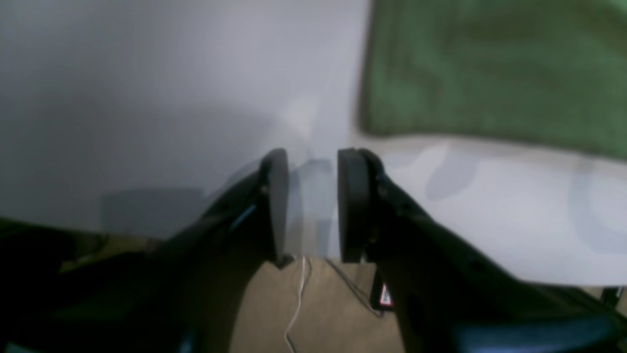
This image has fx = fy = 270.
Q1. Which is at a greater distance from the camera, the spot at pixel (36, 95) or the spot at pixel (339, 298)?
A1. Between the spot at pixel (339, 298) and the spot at pixel (36, 95), the one that lies farther from the camera is the spot at pixel (339, 298).

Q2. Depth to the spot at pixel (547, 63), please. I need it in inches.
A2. The depth of the spot at pixel (547, 63) is 5.2 inches.

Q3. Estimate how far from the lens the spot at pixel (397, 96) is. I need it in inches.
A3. The range from the camera to the spot at pixel (397, 96) is 5.2 inches.

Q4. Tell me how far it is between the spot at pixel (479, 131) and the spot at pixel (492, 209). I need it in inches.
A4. In the real scene, the spot at pixel (479, 131) and the spot at pixel (492, 209) are separated by 1.7 inches, point to point.

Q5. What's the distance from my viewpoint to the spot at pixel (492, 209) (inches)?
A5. The estimated depth of the spot at pixel (492, 209) from the camera is 5.6 inches.

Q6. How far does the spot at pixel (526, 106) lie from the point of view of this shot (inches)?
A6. The depth of the spot at pixel (526, 106) is 5.3 inches.

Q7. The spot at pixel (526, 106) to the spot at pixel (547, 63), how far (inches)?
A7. The direct distance between the spot at pixel (526, 106) and the spot at pixel (547, 63) works out to 0.9 inches.

